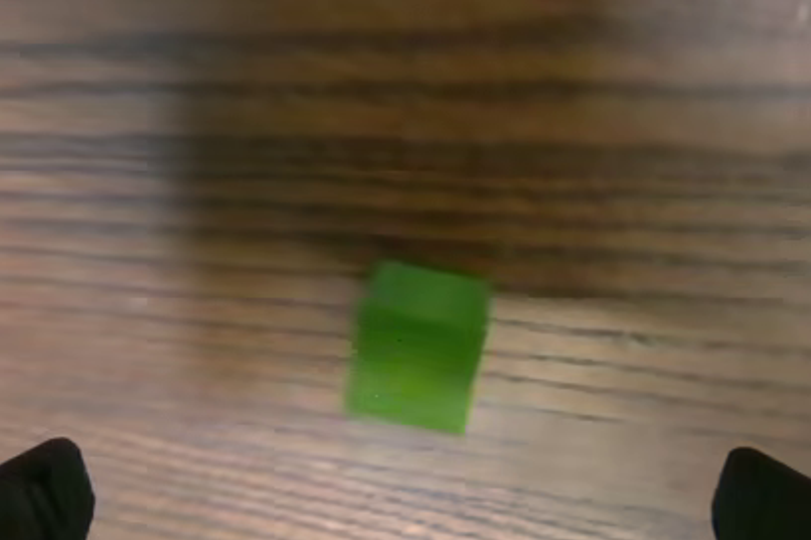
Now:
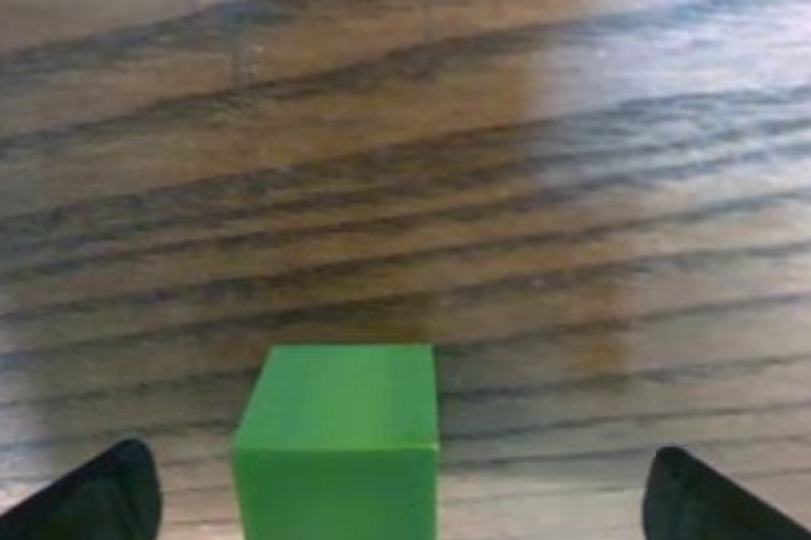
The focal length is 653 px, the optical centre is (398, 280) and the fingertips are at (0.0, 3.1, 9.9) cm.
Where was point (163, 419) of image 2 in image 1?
[291, 294]
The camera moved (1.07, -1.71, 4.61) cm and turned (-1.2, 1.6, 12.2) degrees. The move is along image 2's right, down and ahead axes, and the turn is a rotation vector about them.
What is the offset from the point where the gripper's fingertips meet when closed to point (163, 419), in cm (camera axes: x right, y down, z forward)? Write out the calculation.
Same point in image 1: (291, 294)
Lens distortion: small
Without the rotation = (291, 294) rotated by (1.2, -1.6, -12.2) degrees = (276, 305)
Disparity in y = 305 - 419 = -114 px
Pixels from centre = 305 - 280 = 25 px
Depth = (focal length · move down - pixels from centre · move ahead) / disparity = (653 · (-1.71) - 25 · 4.61) / (-114) = (-1116.63 - 115.25) / (-114) = -1231.88 / (-114) = 10.8 cm
Right of the camera = (x - centre x) · depth / focal length = (163 - 398) · 10.8 / 653 = -3.9 cm
Down from the camera = (y - centre y) · depth / focal length = (419 - 280) · 10.8 / 653 = 2.3 cm
From the fingertips = (right, down, depth) - fingertips = (-3.9, 2.3, 10.8) - (0.0, 3.1, 9.9) = (-3.9, -0.8, 0.9) cm
Between the fingers? maybe
